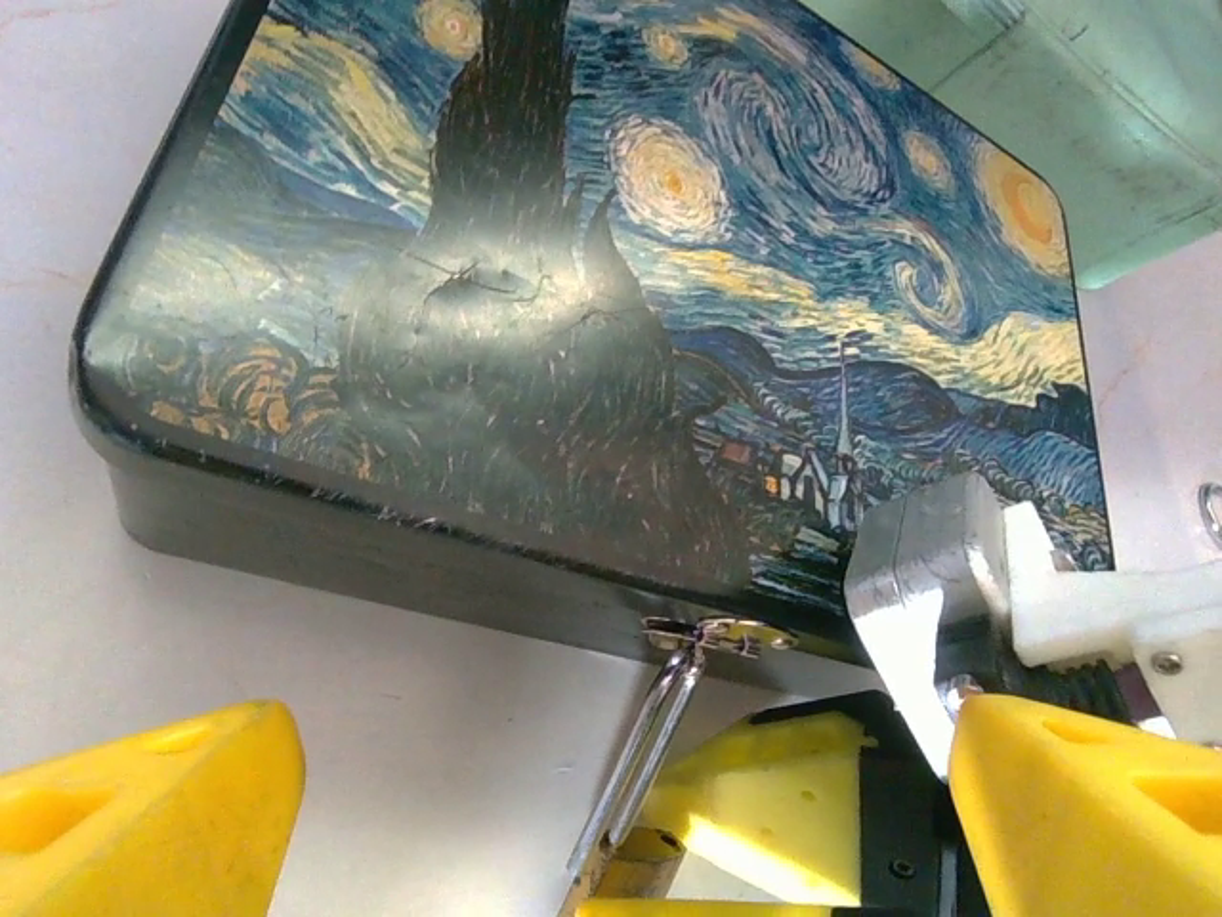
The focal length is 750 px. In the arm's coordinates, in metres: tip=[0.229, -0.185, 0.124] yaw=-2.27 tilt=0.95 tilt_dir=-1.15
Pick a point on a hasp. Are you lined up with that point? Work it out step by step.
Hasp: at (716, 633)
Going straight down, the gripper lands at: (387, 743)
Gap right in the image: about 0.046 m
Gap up in the image: about 0.020 m
Image right, in the arm's axes = (cos(yaw), sin(yaw)) = (cos(-2.27), sin(-2.27)) = (-0.644, -0.765)
Image up, in the arm's axes = (-sin(yaw), cos(yaw)) = (0.765, -0.644)
Move = gap right * image right + gap up * image up = 0.046 * (-0.644, -0.765) + 0.020 * (0.765, -0.644) = (-0.014, -0.048) m
Target = tip + move = (0.229, -0.185) + (-0.014, -0.048) = (0.215, -0.233) m
Length of the move = sqrt((-0.014)^2 + (-0.048)^2) = 0.050 m
Lined up (within 0.02 m)? 0.050 >= 0.02, so no
